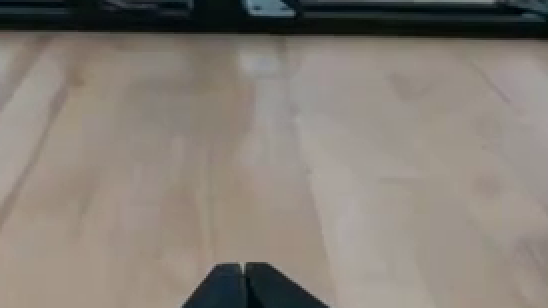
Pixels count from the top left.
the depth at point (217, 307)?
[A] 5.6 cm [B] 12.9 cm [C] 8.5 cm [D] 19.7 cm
[C]
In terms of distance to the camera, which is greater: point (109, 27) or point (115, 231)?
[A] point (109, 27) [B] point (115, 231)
[A]
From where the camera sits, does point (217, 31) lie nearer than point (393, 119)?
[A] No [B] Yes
[A]
